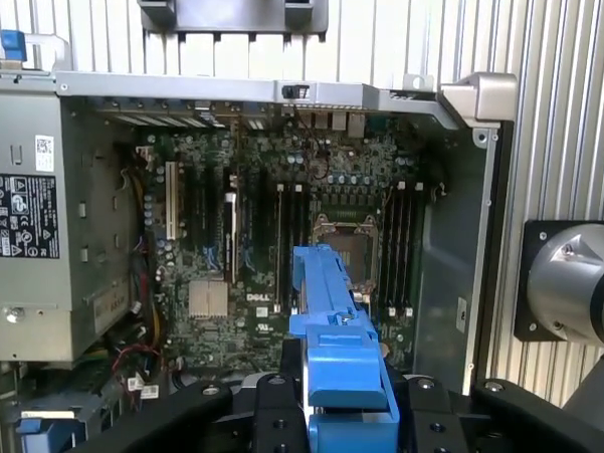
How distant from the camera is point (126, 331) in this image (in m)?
0.43

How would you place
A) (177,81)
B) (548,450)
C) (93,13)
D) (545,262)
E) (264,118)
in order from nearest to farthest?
1. (548,450)
2. (177,81)
3. (264,118)
4. (93,13)
5. (545,262)

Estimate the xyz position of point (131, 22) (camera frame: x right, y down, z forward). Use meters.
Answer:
(-0.190, -0.226, 0.440)

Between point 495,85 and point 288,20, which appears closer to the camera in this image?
point 495,85

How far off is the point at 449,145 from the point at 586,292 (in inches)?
8.82

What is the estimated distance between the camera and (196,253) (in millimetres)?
460

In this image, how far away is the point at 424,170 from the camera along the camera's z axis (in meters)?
0.46

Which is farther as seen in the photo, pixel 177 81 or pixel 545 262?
pixel 545 262

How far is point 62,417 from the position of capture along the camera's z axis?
0.33 m

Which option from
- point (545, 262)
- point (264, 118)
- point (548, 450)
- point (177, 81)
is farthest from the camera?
point (545, 262)

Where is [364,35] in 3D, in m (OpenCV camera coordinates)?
(0.071, -0.217, 0.455)

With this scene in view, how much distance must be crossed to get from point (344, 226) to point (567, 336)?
0.31 metres

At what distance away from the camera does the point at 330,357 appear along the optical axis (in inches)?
4.26

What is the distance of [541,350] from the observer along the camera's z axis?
0.53 meters

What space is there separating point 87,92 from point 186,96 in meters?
0.07

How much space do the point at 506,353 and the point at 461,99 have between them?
0.38 metres

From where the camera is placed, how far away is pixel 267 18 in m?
0.45

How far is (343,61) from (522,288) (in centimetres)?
36.3

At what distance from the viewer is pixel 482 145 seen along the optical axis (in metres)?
0.31

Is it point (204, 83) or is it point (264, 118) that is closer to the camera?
point (204, 83)

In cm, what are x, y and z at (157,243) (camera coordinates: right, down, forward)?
(-16.5, 2.0, 45.1)

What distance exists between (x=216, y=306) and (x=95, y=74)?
27.4 centimetres

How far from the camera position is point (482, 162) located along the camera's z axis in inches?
12.69
